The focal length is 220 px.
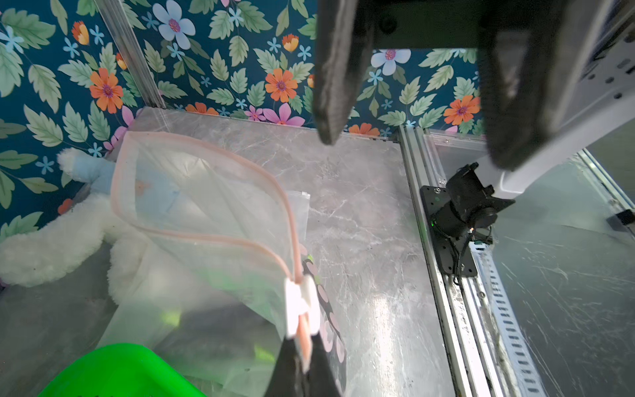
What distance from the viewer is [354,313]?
37.8 centimetres

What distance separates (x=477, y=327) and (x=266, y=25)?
69.2cm

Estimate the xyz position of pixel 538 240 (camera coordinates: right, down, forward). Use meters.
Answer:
(0.513, 0.084, 0.489)

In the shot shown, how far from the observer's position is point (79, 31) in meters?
0.436

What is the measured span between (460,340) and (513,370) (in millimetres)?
81

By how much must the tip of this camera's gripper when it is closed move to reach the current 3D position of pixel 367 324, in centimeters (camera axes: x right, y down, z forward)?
(10.2, 14.5, 27.6)

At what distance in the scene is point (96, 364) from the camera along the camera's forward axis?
0.780ft

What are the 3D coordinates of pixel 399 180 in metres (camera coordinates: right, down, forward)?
(0.231, -0.044, 0.554)

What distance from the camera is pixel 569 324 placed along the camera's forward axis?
39.6 centimetres

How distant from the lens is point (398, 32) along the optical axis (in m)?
0.098

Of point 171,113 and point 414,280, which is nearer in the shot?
point 414,280

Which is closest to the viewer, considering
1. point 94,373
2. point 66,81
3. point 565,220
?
point 94,373

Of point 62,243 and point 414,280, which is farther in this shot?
point 414,280

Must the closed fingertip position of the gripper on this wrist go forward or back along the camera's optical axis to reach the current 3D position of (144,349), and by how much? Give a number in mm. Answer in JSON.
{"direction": "forward", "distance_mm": 156}

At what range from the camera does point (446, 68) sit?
0.532 meters

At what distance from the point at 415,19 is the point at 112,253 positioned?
17.23 inches

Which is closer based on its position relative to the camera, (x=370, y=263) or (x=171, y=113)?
(x=370, y=263)

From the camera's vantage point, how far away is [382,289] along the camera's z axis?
405 mm

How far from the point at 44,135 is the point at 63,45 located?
16.2cm

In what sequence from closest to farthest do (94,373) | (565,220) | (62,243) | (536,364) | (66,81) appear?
(94,373), (62,243), (536,364), (66,81), (565,220)

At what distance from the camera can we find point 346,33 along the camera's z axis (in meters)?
0.063

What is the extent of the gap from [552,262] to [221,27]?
859mm

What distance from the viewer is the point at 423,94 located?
1.916 feet

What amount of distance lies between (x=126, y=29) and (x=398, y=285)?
0.783 metres

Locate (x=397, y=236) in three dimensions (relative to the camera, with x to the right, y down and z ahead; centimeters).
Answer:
(19.1, 7.3, 46.8)

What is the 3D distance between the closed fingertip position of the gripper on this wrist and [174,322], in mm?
313

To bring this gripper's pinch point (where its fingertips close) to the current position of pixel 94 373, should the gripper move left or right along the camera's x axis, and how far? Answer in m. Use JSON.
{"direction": "left", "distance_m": 0.230}
